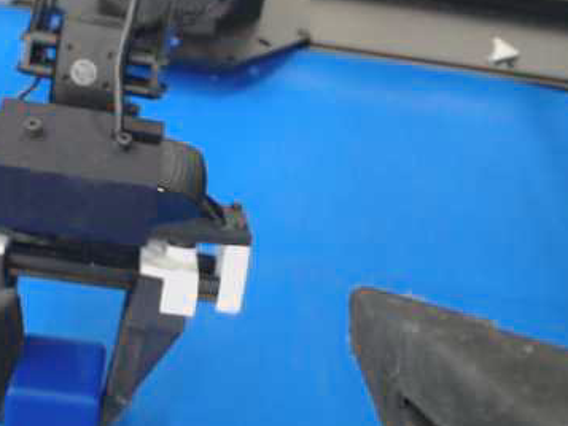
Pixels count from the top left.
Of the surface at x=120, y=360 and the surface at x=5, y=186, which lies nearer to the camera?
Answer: the surface at x=5, y=186
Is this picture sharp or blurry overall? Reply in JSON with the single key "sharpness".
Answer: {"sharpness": "blurry"}
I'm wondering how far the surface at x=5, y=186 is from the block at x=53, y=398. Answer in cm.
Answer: 12.4 cm
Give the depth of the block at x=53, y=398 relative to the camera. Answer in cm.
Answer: 42.5 cm
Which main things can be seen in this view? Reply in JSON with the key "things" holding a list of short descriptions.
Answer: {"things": ["black robot arm with a gripper", "blue block-like object", "white pieces on the gripper", "blue work surface", "dark gripper part at the lower right", "small white pointed object at the top right"]}
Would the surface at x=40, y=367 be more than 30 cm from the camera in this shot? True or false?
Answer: true
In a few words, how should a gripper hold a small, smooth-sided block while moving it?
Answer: Grip opposite sides firmly and evenly.
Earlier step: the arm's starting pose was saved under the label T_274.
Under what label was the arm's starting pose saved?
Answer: The arm's starting pose was saved under the label T_274.
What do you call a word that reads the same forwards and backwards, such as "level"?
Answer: A word that reads the same in both directions is called a palindrome.
